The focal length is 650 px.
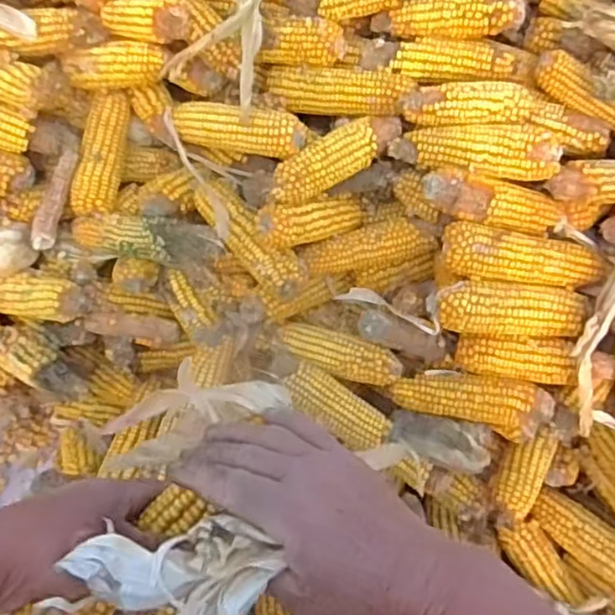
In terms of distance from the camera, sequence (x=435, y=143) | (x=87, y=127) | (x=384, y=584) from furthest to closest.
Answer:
1. (x=87, y=127)
2. (x=435, y=143)
3. (x=384, y=584)

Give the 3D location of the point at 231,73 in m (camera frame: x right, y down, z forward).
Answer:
(-0.084, -0.265, 0.705)

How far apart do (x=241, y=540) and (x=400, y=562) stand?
0.252ft

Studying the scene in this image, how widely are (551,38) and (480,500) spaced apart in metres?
0.54

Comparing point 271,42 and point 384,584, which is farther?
point 271,42

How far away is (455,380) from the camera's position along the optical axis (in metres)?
0.71

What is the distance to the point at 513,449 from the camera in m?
0.75

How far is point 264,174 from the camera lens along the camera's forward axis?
0.75 metres

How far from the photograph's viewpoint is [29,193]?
76.8 centimetres

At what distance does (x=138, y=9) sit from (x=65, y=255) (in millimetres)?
294

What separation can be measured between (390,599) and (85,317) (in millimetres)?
557

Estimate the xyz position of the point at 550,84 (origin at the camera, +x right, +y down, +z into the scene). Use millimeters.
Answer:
(281, -262, 724)

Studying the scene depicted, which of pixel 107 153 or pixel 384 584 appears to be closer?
pixel 384 584

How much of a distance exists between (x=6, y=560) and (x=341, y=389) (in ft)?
1.41

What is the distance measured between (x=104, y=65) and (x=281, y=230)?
28.2 centimetres

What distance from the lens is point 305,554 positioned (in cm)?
32.3

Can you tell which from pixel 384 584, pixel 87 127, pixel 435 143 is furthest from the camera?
pixel 87 127

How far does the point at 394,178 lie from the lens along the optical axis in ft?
2.39

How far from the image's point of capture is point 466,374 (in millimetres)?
716

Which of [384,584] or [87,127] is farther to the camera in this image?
[87,127]

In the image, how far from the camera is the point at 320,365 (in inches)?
29.82

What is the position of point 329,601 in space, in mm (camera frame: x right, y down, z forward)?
(11, 136, 323)

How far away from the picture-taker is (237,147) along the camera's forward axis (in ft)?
2.27
